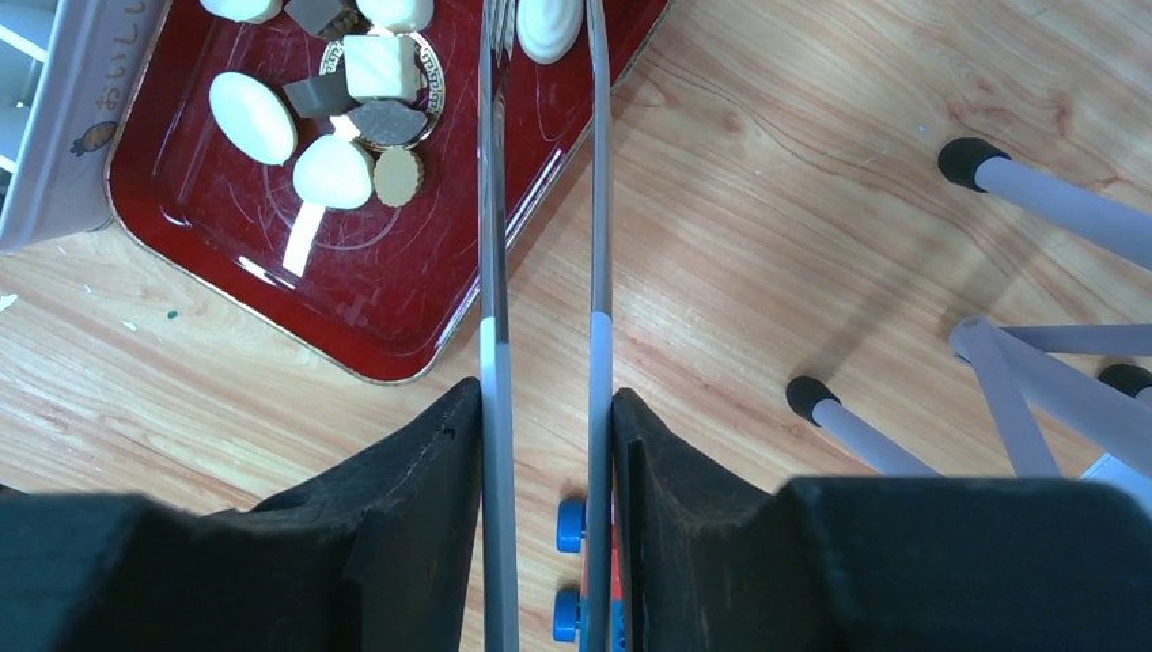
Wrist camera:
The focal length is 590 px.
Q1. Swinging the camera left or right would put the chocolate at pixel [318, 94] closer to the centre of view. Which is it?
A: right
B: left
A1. B

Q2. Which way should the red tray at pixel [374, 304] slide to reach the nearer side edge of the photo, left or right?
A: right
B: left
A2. B

